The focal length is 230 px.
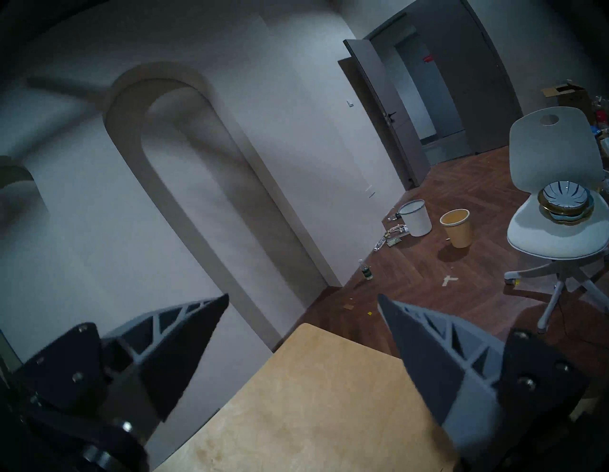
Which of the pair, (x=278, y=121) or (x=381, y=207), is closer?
(x=278, y=121)

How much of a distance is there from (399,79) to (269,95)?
382.7 cm

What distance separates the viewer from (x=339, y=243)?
2.02 m

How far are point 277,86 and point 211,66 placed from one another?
55.3 cm

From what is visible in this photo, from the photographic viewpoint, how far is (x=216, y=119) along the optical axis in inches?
66.90

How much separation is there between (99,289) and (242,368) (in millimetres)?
955

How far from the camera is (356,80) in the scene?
2.81 m

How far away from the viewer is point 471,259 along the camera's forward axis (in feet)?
4.61

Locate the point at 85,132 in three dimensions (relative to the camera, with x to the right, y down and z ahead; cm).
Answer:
(-120.1, -57.9, 104.3)

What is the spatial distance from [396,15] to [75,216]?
3.95 m

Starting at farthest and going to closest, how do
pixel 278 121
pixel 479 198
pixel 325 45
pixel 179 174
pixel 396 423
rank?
1. pixel 325 45
2. pixel 479 198
3. pixel 278 121
4. pixel 179 174
5. pixel 396 423

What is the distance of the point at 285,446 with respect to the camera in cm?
30.8

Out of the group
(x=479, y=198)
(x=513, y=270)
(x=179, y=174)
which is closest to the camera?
(x=513, y=270)

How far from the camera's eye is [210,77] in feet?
4.92

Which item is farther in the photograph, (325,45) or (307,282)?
(325,45)

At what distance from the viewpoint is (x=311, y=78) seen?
2.35 m

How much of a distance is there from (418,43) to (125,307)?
579.9 cm

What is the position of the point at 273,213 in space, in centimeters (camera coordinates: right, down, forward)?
(-22.5, -18.4, 190.0)

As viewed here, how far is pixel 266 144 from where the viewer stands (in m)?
1.71

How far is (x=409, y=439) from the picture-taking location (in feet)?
0.77

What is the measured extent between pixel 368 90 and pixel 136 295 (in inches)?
133.83

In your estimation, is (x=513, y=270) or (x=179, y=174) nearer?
(x=513, y=270)

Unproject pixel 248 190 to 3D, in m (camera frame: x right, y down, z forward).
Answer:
(-0.413, -0.357, 1.792)
